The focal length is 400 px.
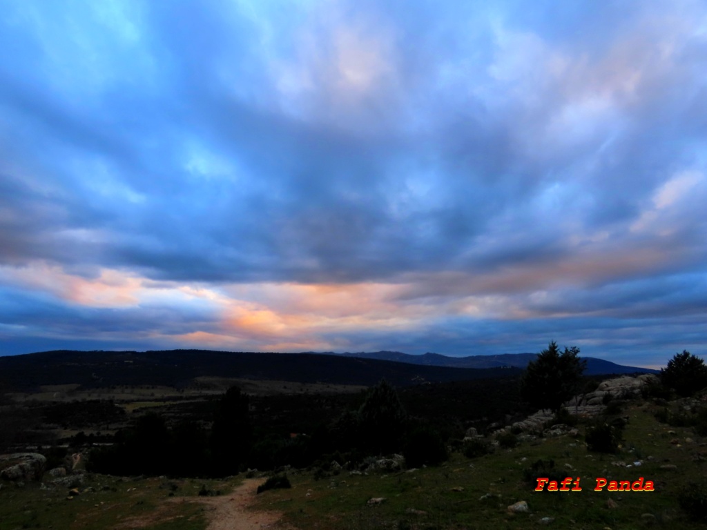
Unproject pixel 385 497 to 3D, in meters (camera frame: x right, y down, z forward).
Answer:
(1.11, 8.06, 13.87)

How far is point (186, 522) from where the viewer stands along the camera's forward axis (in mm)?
14258

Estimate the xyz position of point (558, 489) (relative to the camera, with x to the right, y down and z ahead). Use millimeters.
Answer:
(6144, 6723, 11992)

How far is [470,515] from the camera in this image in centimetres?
1077

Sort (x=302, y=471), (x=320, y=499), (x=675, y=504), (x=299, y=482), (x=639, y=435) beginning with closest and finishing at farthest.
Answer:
(x=675, y=504), (x=320, y=499), (x=639, y=435), (x=299, y=482), (x=302, y=471)

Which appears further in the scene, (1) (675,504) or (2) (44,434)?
(2) (44,434)

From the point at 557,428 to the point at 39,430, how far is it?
6821cm

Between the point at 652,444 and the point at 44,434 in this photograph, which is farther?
the point at 44,434

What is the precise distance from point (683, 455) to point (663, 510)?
253 inches

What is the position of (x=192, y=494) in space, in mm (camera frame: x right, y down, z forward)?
(-8477, 12124, 21172)

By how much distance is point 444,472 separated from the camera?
54.5 ft

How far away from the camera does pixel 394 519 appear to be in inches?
440

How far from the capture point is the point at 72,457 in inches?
1577

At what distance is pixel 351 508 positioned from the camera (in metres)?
13.5

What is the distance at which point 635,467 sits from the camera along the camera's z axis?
1352cm

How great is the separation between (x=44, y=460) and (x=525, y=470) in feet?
109

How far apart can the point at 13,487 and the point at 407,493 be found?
25369 millimetres

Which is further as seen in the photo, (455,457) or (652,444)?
(455,457)

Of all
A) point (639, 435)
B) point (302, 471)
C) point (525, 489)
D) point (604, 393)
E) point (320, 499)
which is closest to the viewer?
point (525, 489)

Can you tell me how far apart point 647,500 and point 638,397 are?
26.9 meters

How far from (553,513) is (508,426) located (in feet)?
86.0

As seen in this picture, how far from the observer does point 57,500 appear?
20156 mm

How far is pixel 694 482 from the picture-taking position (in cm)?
1130
